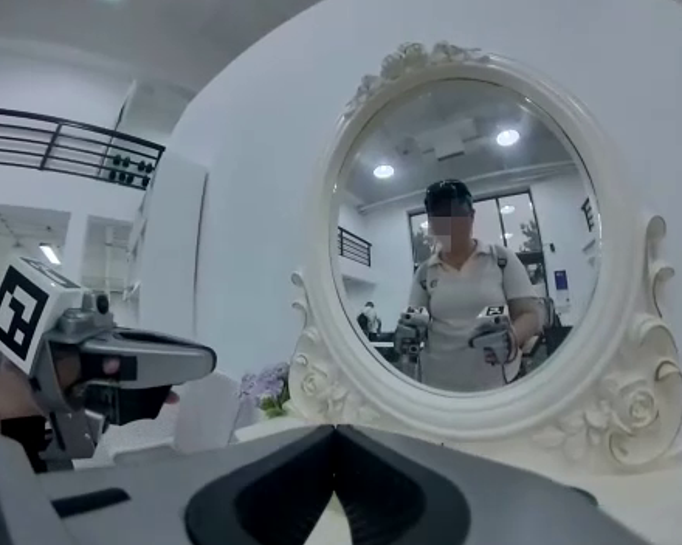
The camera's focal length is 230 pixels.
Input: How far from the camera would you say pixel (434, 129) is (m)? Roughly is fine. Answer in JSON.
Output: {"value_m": 0.41}
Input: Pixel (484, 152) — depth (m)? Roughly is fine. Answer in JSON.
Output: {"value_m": 0.36}
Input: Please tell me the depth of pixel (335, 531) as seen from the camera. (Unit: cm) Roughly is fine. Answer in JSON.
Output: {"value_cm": 21}
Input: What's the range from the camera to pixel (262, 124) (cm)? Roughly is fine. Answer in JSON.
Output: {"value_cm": 82}
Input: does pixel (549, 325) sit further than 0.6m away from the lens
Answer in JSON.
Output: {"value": false}
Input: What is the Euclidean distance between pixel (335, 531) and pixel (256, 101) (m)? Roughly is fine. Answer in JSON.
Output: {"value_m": 1.38}
